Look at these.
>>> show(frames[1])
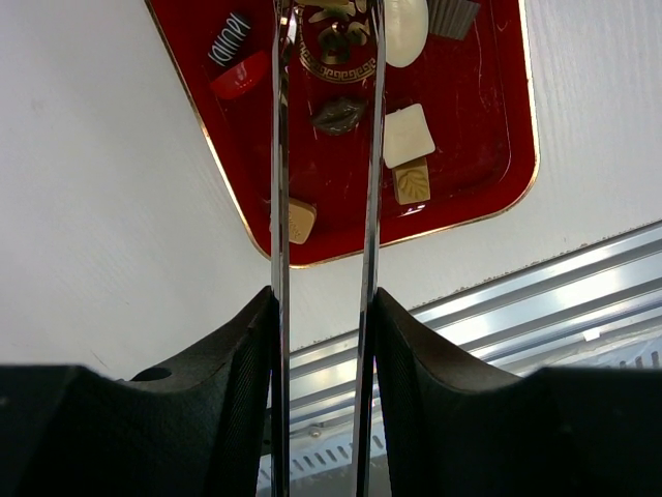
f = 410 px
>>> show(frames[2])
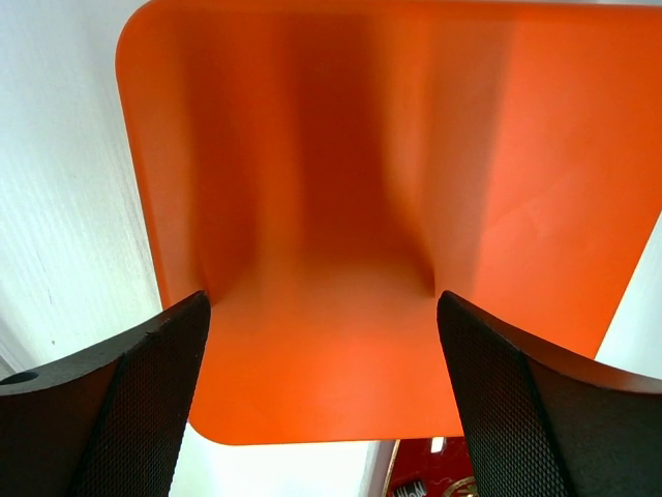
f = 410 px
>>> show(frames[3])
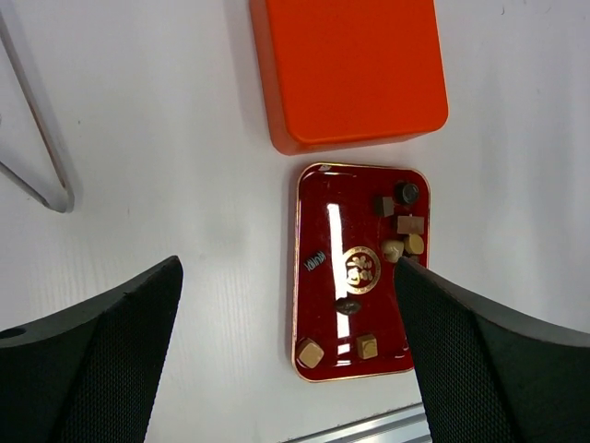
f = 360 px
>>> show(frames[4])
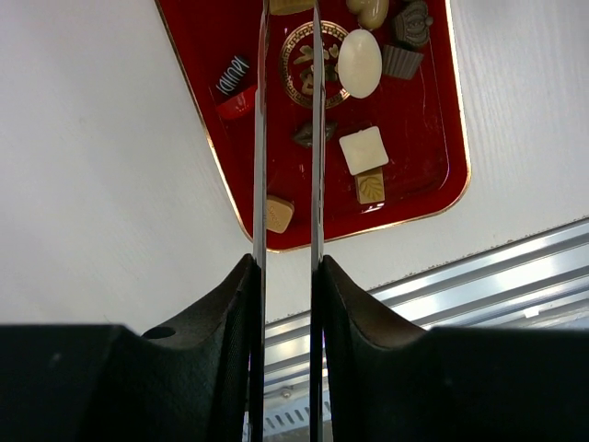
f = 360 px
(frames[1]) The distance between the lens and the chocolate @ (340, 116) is twenty-two centimetres.
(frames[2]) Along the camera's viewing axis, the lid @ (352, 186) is thirteen centimetres out.
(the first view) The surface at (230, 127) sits twenty-three centimetres from the camera.
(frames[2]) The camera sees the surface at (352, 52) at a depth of twelve centimetres.
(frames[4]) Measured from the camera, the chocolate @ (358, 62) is twenty-two centimetres away.
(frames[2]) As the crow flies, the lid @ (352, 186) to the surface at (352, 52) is four centimetres.
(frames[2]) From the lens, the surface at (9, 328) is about twenty-two centimetres away.
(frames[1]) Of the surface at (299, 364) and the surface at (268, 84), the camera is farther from the surface at (299, 364).
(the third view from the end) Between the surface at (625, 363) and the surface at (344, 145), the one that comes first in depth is the surface at (344, 145).
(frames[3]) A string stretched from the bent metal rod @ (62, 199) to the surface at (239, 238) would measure seventeen centimetres.
